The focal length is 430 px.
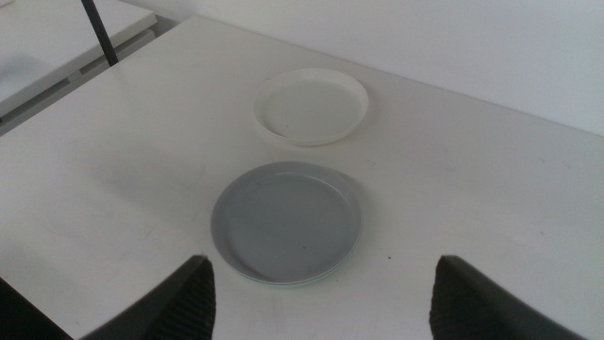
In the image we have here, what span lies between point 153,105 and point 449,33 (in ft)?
1.611

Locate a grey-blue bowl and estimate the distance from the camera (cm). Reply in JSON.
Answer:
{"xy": [285, 222], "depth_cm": 53.7}

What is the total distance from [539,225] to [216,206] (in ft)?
1.293

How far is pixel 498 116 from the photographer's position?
64.1 cm

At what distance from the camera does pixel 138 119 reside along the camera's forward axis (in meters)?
0.701

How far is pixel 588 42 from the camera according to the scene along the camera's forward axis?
0.548 meters

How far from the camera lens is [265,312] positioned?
464 millimetres

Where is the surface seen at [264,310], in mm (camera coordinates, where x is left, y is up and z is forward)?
(41, -153, 465)

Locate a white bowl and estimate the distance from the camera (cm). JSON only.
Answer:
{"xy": [311, 106], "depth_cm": 67.8}

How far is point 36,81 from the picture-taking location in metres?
0.791

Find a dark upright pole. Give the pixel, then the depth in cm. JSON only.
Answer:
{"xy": [99, 29], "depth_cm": 75.8}

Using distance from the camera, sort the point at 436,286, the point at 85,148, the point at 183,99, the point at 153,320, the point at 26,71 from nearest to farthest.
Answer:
the point at 153,320
the point at 436,286
the point at 85,148
the point at 183,99
the point at 26,71

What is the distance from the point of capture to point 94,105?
0.737m

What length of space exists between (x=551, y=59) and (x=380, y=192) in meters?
0.302

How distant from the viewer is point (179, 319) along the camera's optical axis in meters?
0.090

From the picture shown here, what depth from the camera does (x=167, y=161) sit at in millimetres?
630

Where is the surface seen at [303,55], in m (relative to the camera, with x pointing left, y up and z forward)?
(-0.002, 0.209, 0.786)

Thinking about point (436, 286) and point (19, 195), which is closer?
point (436, 286)

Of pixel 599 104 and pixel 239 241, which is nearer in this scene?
pixel 239 241

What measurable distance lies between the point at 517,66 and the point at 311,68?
312 mm
